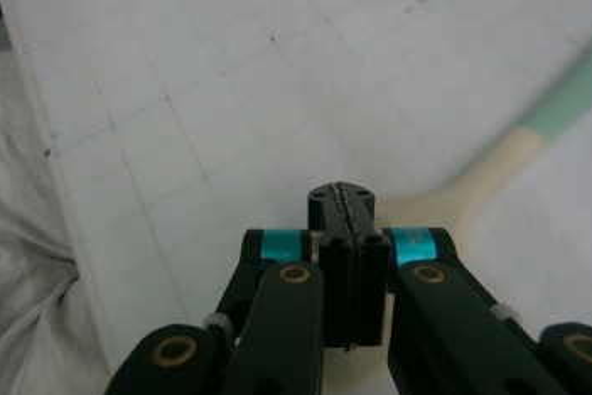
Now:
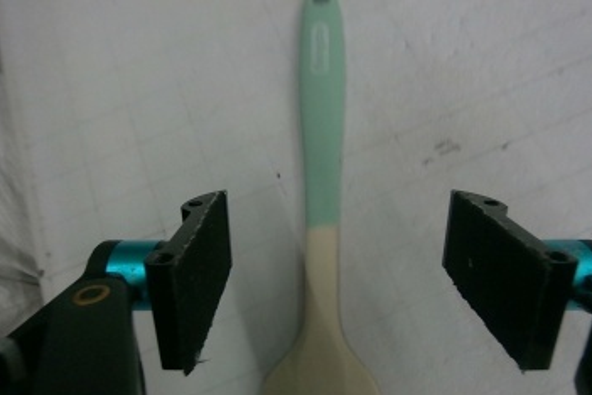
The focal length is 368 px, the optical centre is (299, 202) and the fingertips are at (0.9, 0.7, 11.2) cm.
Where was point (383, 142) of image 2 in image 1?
out of view
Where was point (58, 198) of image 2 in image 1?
[62, 90]
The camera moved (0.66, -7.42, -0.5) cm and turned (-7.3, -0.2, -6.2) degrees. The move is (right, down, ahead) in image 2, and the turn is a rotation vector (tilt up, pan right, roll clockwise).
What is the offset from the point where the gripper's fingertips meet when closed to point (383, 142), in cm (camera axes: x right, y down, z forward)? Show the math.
Same point in image 1: out of view, so can't triangulate
Estimated depth ≈ 14.1 cm
Right of the camera = (x − centre x) × depth ÷ focal length = (383 − 299) × 14.1 ÷ 368 = 3.2 cm
Down from the camera = (y − centre y) × depth ÷ focal length = (142 − 202) × 14.1 ÷ 368 = -2.3 cm
Offset = (right, down, depth) − fingertips = (3.2, -2.3, 14.1) − (0.9, 0.7, 11.2) = (2.3, -3.0, 2.9) cm
Between the fingers? no
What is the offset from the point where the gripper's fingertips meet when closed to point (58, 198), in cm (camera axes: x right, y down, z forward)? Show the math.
Same point in image 1: (62, 90)
Lens distortion: small
Without the rotation = (62, 90) rotated by (7.3, 0.2, 6.2) degrees = (68, 10)
Shift in y = 10 − 198 = -188 px
Pixels from centre = 10 − 202 = -192 px
Depth = (focal length × move down − pixels from centre × move ahead) ÷ shift = (368 × (-7.42) − (-192) × (-0.5)) ÷ (-188) = (-2730.56 − 96) ÷ (-188) = -2826.56 ÷ (-188) = 15.0 cm
Right of the camera = (x − centre x) × depth ÷ focal length = (58 − 299) × 15.0 ÷ 368 = -9.8 cm
Down from the camera = (y − centre y) × depth ÷ focal length = (198 − 202) × 15.0 ÷ 368 = -0.2 cm
Offset = (right, down, depth) − fingertips = (-9.8, -0.2, 15.0) − (0.9, 0.7, 11.2) = (-10.7, -0.9, 3.8) cm
Between the fingers? no
